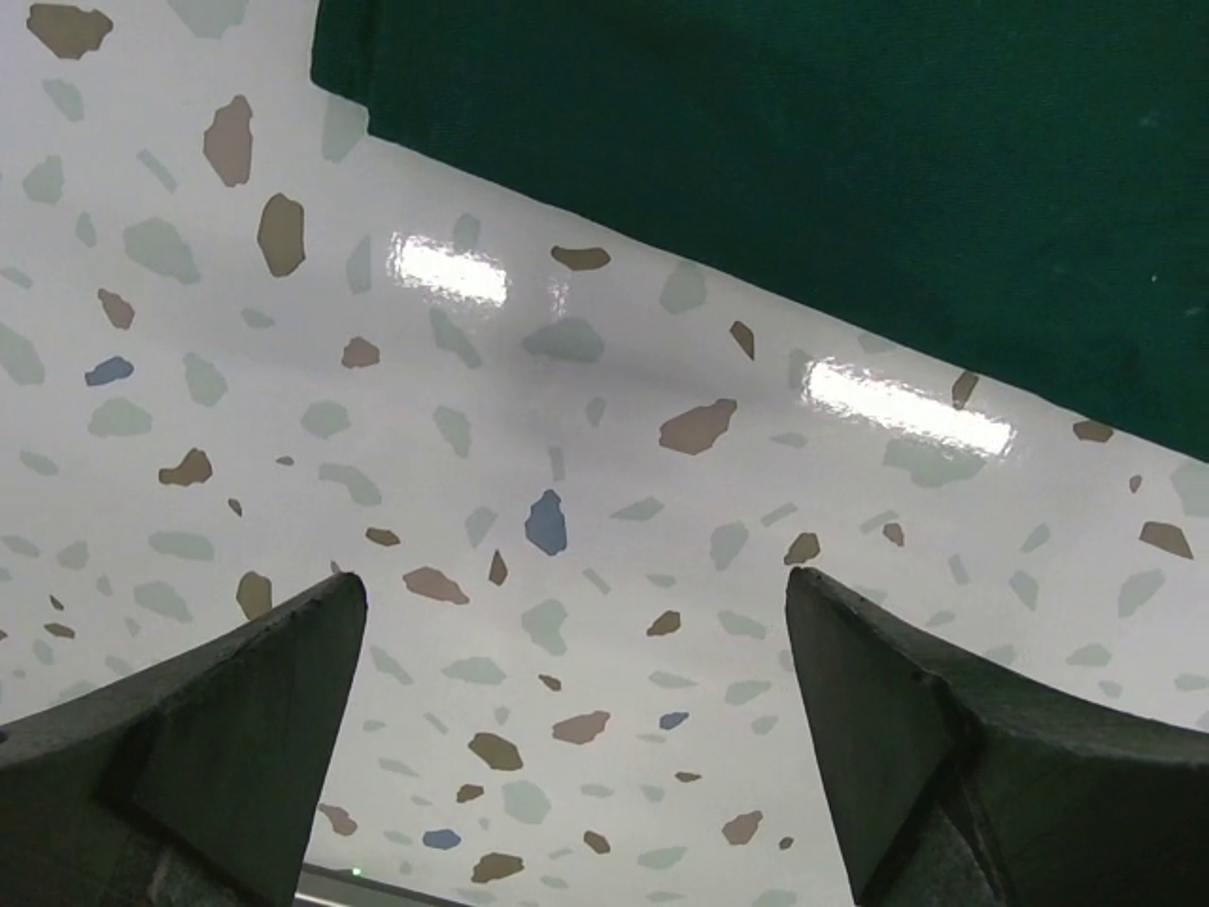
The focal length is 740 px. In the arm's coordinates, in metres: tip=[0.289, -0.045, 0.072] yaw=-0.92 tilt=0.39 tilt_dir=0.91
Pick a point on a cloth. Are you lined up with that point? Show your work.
Cloth: pixel (971, 178)
Going straight down, the gripper lands at: (607, 450)
Offset right in the picture ≈ 0.081 m
Offset up in the picture ≈ 0.073 m
Picture right, in the arm's axes = (cos(yaw), sin(yaw)) = (cos(-0.92), sin(-0.92)) = (0.606, -0.796)
Picture up, in the arm's axes = (-sin(yaw), cos(yaw)) = (0.796, 0.606)
Move = offset right * picture right + offset up * picture up = 0.081 * (0.606, -0.796) + 0.073 * (0.796, 0.606) = (0.107, -0.020) m
Goal = tip + move = (0.289, -0.045) + (0.107, -0.020) = (0.396, -0.065) m
Length of the move = sqrt(0.107^2 + (-0.020)^2) = 0.109 m
Lined up (within 0.02 m)? 0.109 >= 0.02, so no
